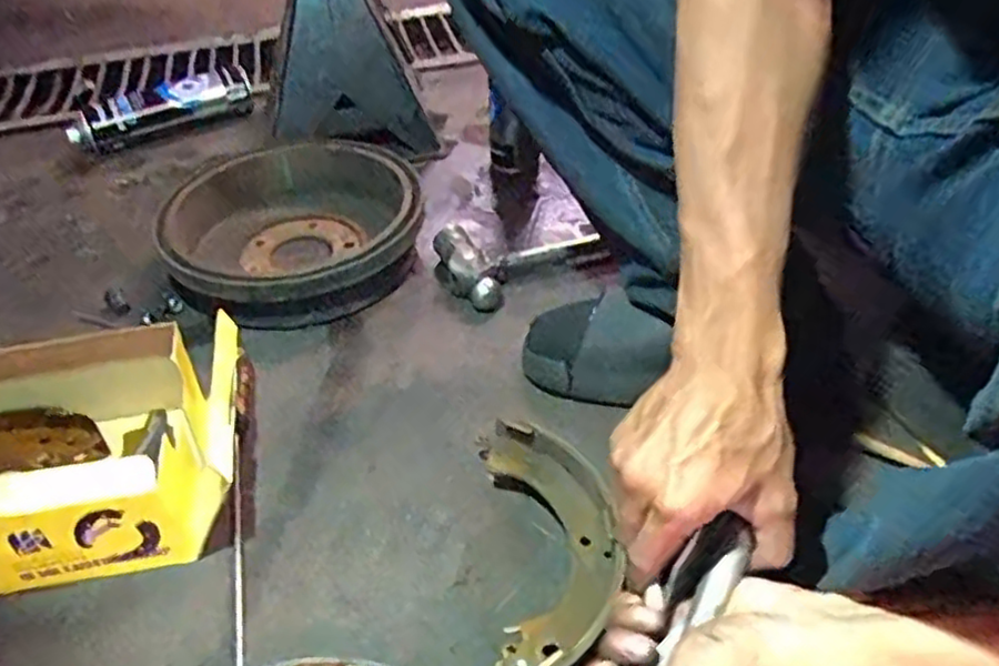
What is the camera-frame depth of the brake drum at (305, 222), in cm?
86.5
